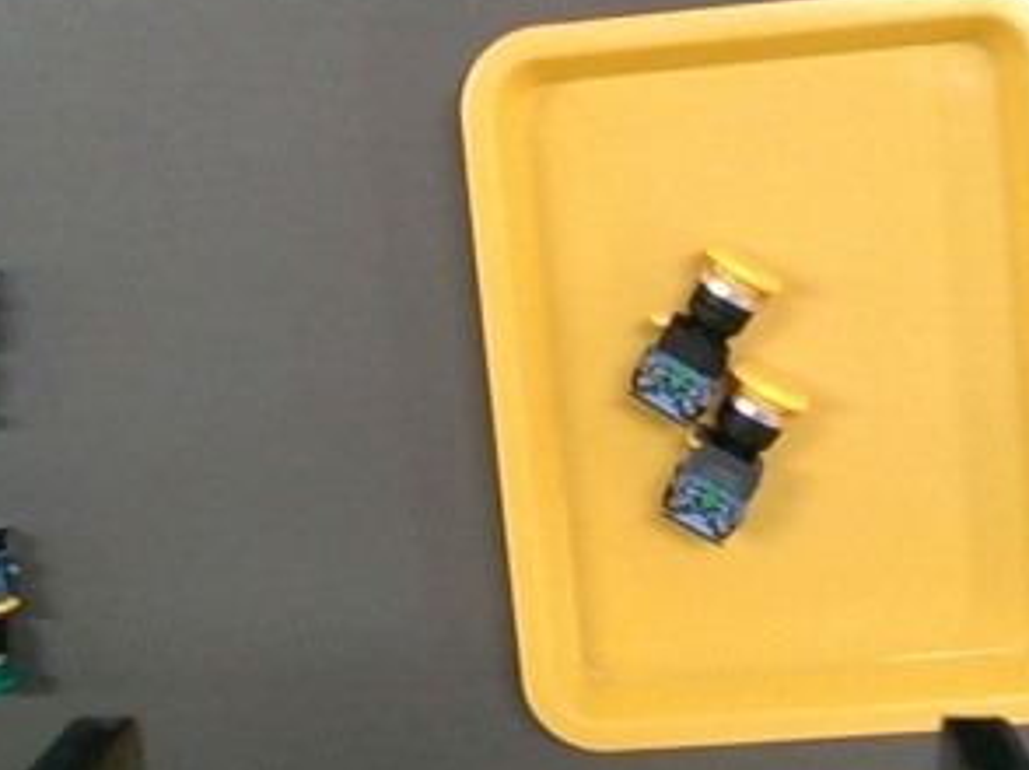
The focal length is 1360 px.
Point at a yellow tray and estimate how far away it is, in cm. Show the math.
Location: (869, 141)
Endpoints: (756, 6), (821, 738)
Span in the image = √((821 − 756)² + (738 − 6)²) = 735 px
Real span ≈ 33.1 cm
Distance = focal length × real span / span in the image = 1360 × 33.1 / 735 = 61.2 cm
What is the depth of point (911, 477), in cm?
63.0
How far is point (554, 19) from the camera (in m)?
0.625
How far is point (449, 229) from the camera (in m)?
0.637
